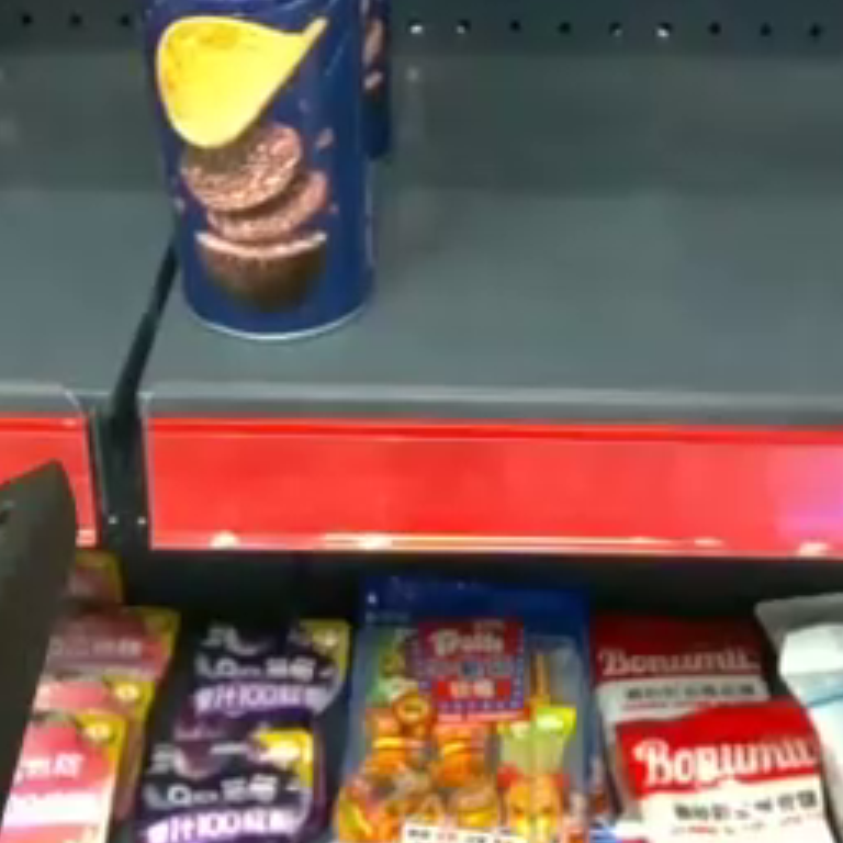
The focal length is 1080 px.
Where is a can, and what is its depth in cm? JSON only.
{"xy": [255, 4], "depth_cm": 27.9}
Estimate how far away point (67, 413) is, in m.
0.32
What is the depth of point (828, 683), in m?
0.70
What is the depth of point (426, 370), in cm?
33.2
